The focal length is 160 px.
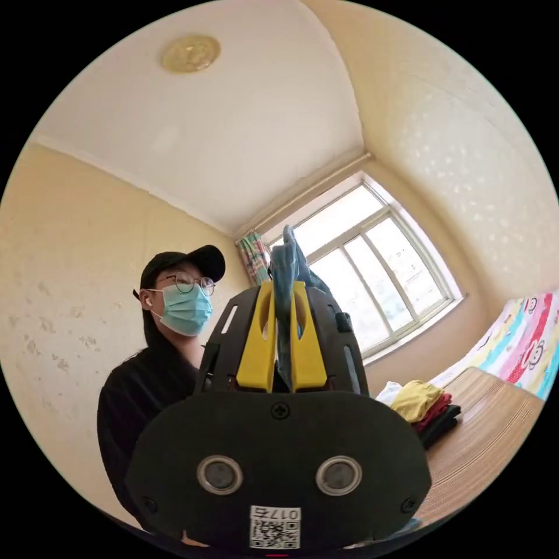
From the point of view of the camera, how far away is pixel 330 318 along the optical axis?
0.084 m

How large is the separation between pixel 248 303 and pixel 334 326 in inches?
1.99

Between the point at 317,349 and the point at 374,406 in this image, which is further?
the point at 317,349

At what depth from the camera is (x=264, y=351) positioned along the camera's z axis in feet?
0.232

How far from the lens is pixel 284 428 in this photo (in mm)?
38

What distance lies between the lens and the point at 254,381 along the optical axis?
5.8cm

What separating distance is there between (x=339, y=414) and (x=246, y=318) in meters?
0.063

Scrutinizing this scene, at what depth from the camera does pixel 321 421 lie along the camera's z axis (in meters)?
0.040

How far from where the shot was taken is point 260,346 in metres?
0.073

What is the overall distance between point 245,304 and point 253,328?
18mm

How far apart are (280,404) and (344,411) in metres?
0.022

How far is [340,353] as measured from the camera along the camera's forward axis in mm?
68

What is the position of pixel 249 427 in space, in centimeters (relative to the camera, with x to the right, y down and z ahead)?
(-0.9, 4.4, 3.9)

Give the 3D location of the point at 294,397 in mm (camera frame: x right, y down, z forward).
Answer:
(5, 38, 47)

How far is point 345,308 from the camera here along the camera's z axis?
1.768 metres

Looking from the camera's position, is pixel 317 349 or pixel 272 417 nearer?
pixel 272 417

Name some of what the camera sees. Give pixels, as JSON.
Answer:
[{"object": "blue pants", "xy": [285, 265]}]
